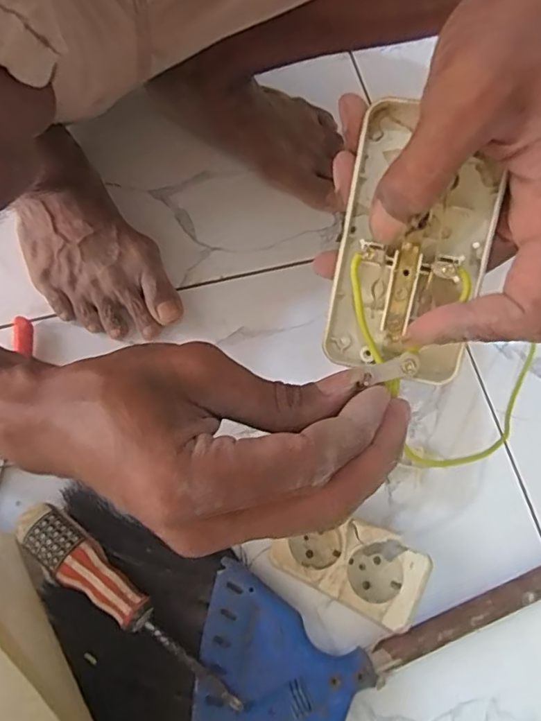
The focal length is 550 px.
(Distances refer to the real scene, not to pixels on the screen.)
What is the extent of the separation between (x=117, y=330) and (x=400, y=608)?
306 mm

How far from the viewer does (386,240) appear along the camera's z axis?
20.8 cm

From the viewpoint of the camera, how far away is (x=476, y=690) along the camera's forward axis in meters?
0.367

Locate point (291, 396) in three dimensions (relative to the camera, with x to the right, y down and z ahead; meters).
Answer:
(0.008, 0.014, 0.212)

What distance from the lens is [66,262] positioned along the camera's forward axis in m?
0.473

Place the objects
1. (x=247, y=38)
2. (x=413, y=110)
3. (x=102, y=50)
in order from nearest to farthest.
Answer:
(x=413, y=110) → (x=102, y=50) → (x=247, y=38)

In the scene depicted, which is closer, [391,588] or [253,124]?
[391,588]

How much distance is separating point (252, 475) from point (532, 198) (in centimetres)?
13.1

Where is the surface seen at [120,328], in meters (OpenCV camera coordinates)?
(-0.128, -0.027, 0.465)

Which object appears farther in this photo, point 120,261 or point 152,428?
point 120,261

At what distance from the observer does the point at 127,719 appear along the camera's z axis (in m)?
0.360

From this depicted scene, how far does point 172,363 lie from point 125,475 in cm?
4.5

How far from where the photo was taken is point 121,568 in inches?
15.12

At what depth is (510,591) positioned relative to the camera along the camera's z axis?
0.367 meters

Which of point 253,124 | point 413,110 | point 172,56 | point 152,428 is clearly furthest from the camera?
point 253,124

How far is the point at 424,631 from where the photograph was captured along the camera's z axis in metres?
0.360

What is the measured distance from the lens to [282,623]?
0.368m

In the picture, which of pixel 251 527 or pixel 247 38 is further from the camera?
pixel 247 38

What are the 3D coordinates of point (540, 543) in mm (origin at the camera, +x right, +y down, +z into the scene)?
(198, 134, 400)

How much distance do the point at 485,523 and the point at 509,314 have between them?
0.874 feet

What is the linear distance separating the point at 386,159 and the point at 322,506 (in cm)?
13.9

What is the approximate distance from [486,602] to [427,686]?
71 millimetres

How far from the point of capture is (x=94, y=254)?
46.8cm
